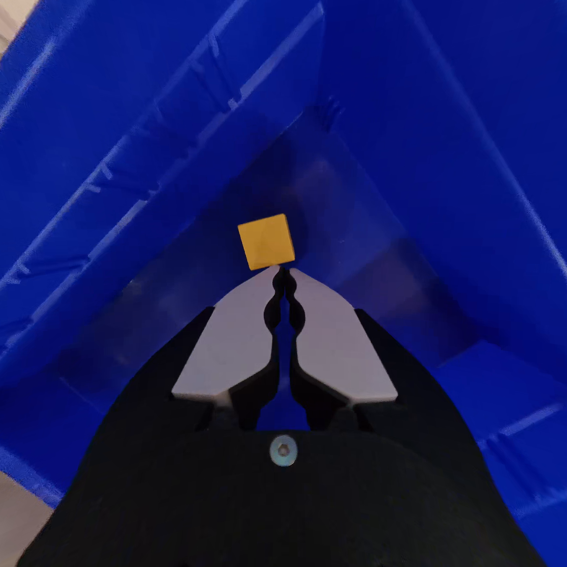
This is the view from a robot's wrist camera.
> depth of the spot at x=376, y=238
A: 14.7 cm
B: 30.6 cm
A
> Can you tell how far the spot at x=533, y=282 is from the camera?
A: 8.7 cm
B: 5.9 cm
A
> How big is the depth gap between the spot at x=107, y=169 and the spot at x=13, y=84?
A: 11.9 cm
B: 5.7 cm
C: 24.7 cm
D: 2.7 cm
D
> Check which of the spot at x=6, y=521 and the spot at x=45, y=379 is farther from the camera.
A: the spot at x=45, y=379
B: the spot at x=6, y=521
B
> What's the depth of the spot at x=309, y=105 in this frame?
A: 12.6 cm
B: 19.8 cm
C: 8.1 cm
A
